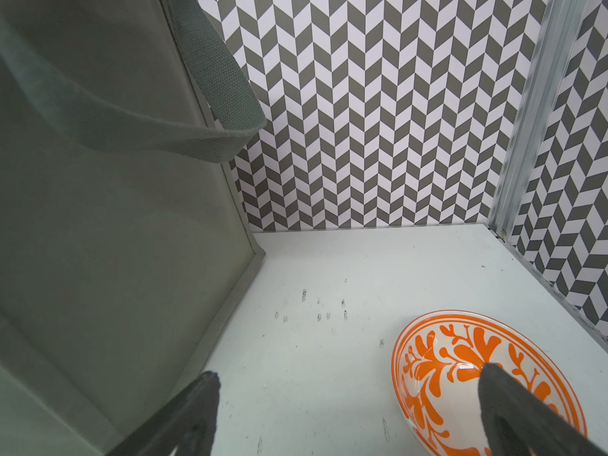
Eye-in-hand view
**Question:** What's the range from the camera to pixel 32,233?
a. 5.6 in
b. 2.8 in
c. 0.7 in
d. 1.4 in
**Answer:** a.

**Question:** Guess how far pixel 265,19 is from the lens.
a. 14.2 in
b. 23.6 in
**Answer:** a.

**Question:** Depth check: is pixel 24,255 in front of pixel 336,378 from the camera's point of view?
a. Yes
b. No
**Answer:** a.

